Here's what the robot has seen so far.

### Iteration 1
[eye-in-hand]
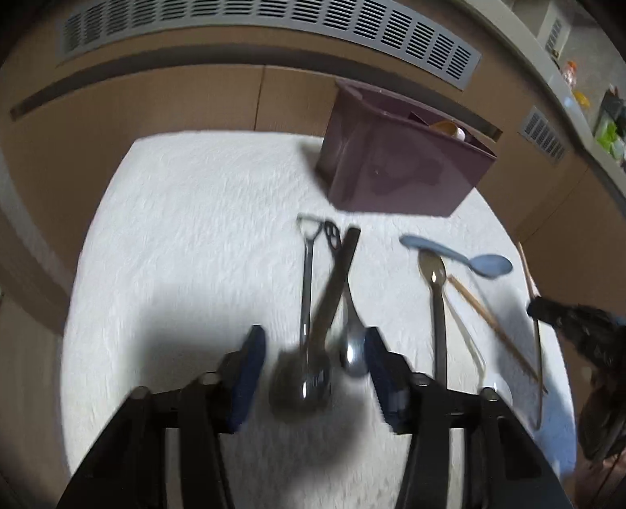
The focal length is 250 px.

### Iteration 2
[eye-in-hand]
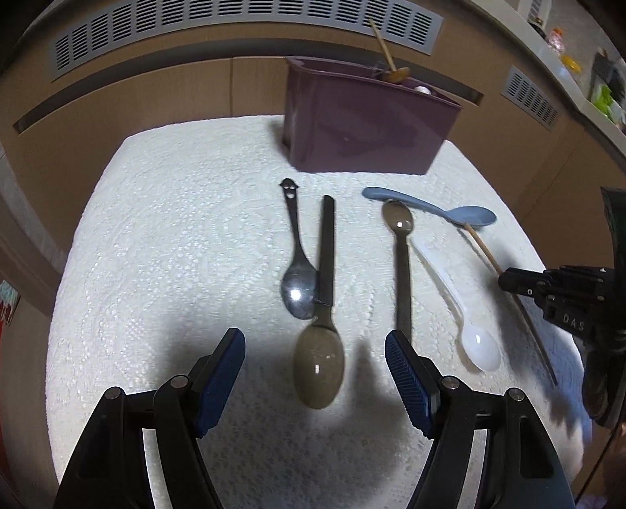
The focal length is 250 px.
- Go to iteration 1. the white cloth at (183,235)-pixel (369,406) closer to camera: pixel (369,406)
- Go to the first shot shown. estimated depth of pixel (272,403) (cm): 12.3
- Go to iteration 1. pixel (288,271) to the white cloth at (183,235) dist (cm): 8.7
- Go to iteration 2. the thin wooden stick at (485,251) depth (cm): 20.6
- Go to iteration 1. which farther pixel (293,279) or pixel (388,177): pixel (388,177)
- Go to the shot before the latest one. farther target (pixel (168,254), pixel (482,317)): pixel (482,317)
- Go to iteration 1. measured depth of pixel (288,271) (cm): 18.0
